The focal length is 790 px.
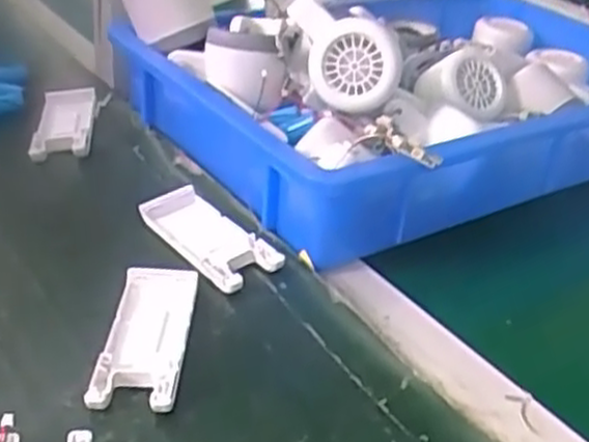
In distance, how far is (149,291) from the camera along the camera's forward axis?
1.456 ft

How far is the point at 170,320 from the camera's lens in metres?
0.43

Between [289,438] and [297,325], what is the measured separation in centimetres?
8.4

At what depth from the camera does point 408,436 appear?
0.37 m

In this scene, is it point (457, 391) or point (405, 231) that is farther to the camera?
point (405, 231)

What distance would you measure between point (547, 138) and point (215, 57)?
0.782 feet

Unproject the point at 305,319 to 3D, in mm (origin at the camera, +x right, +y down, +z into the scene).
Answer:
(6, 55, 441)

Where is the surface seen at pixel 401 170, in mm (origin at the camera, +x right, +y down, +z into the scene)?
(62, -29, 452)

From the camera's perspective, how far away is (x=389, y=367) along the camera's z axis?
15.99 inches

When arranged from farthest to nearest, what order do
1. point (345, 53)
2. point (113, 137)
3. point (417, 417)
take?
point (113, 137), point (345, 53), point (417, 417)

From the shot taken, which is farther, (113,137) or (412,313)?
(113,137)

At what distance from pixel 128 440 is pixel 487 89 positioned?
1.200 ft

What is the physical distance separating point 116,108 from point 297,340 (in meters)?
0.28

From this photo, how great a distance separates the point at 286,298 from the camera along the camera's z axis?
0.45m

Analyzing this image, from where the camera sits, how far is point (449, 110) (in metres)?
0.53

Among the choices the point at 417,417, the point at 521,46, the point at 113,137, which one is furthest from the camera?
the point at 521,46

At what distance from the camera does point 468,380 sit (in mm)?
405

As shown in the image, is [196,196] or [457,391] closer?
[457,391]

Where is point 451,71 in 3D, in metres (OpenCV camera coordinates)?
(0.116, -0.110, 0.579)

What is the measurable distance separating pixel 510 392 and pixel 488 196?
0.17 m

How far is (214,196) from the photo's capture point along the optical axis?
52.4 cm

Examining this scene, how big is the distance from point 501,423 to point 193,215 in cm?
24.0

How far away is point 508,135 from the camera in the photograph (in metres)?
0.51
